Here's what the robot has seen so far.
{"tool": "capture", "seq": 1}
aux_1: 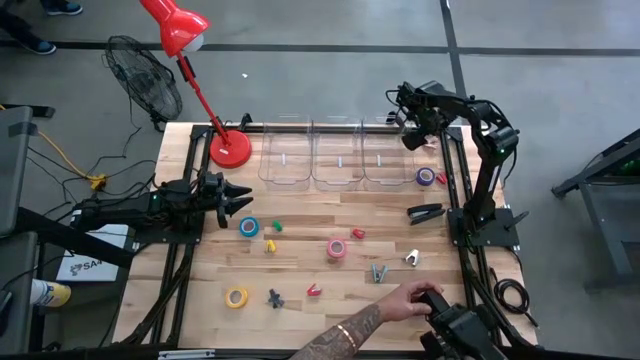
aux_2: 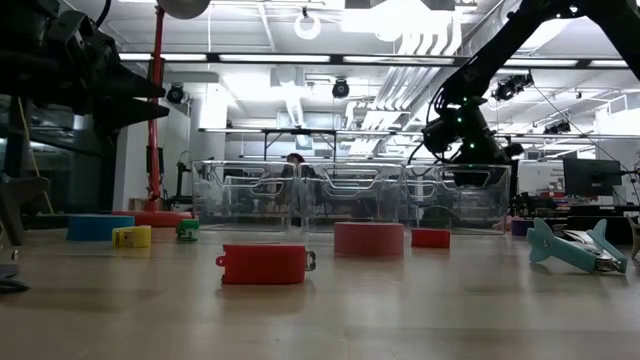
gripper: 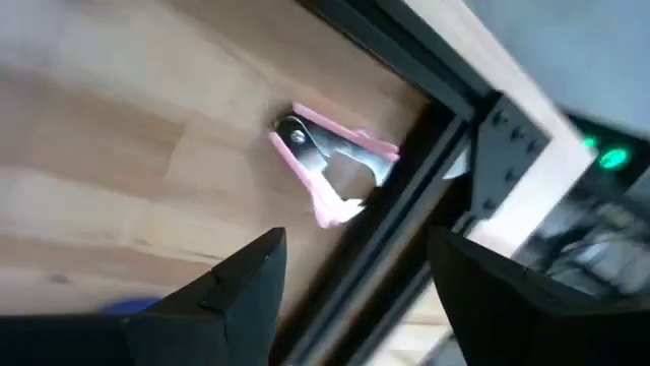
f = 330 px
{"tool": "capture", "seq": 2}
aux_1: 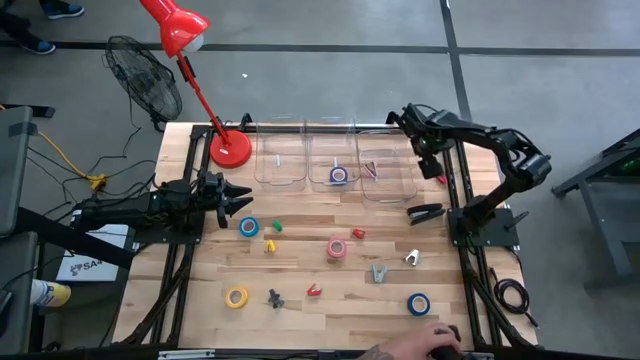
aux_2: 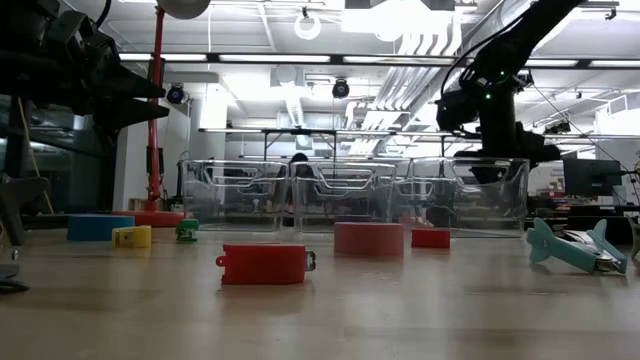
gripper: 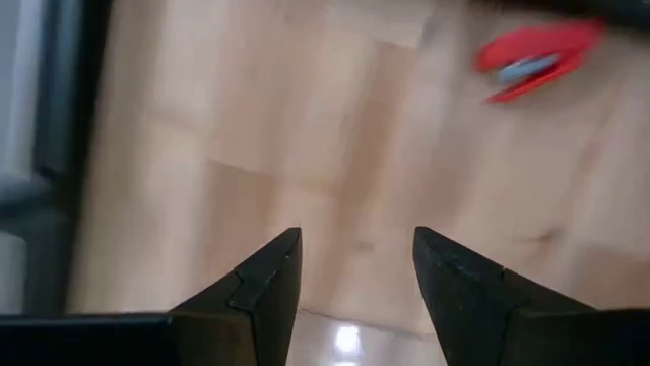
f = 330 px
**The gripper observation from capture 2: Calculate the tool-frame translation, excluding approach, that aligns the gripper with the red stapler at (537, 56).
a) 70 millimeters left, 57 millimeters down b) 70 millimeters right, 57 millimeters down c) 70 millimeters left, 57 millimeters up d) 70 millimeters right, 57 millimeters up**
d

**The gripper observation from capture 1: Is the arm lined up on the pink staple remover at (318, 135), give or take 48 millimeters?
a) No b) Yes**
b

